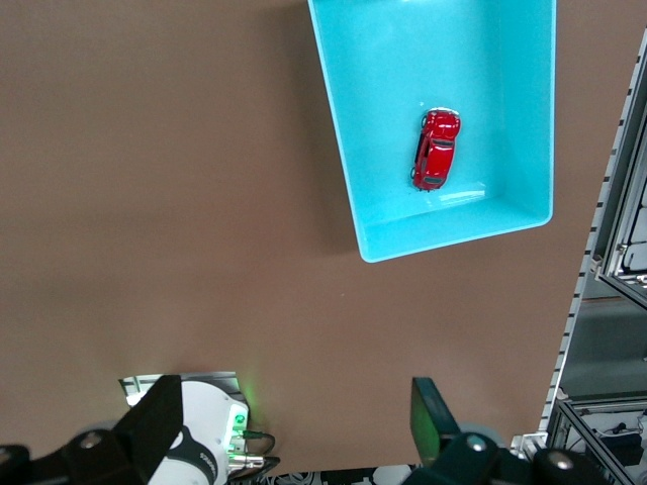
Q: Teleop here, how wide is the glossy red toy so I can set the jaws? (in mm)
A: 48
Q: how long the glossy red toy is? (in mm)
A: 109
